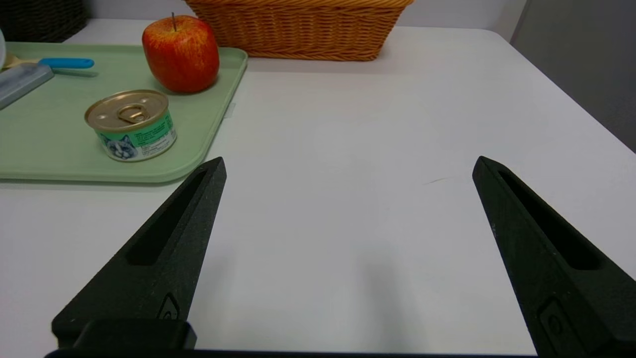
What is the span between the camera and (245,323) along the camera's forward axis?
180mm

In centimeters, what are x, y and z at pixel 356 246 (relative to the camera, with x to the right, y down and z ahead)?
(2.5, 4.4, 22.0)

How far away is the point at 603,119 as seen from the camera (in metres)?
0.70

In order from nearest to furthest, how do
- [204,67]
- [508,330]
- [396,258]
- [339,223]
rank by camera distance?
[508,330] → [396,258] → [339,223] → [204,67]

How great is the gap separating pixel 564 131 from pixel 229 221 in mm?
345

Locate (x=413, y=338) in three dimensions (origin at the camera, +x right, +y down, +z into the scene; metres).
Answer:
(0.051, 0.086, 0.176)

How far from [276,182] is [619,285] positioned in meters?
0.22

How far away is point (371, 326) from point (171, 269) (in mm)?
137

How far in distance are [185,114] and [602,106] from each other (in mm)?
835

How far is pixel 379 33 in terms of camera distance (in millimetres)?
411

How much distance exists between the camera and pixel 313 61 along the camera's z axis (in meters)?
0.45

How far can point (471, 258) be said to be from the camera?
21.5 cm

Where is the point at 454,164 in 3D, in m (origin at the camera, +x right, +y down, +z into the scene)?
(0.121, -0.015, 0.288)

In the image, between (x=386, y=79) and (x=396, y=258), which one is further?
(x=386, y=79)

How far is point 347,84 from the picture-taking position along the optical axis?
1.308ft

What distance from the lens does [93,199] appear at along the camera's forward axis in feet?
0.81

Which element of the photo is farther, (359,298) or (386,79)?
(386,79)

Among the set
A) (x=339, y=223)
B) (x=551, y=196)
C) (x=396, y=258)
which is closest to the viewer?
(x=396, y=258)

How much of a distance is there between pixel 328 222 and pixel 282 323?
80mm

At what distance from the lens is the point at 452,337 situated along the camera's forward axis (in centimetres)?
17.6

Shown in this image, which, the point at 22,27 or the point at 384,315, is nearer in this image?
the point at 384,315

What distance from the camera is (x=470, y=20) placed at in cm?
56.7

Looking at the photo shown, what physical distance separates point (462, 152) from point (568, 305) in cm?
25.3
